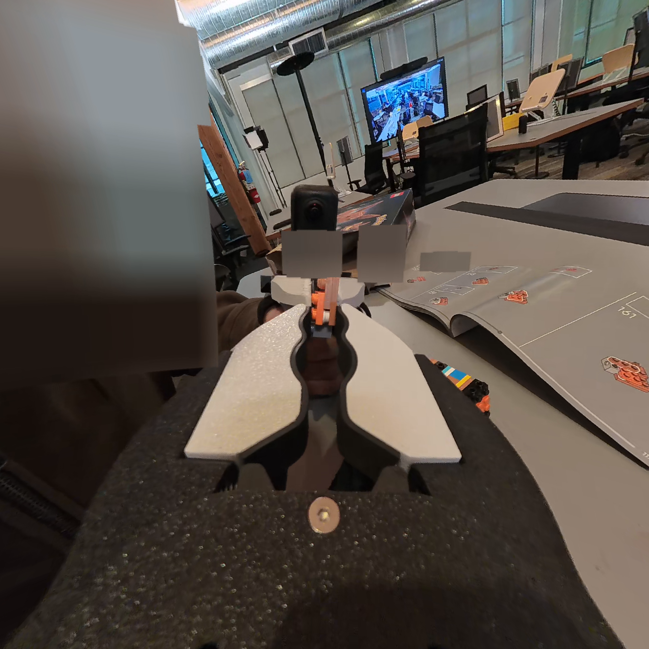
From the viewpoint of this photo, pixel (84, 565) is 0.05 m away.
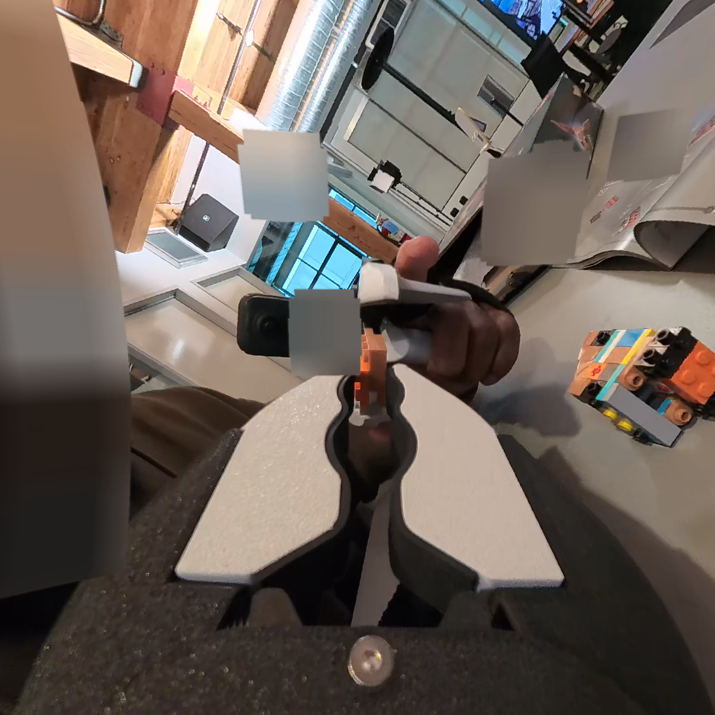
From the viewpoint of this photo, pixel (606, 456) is 0.17 m away.
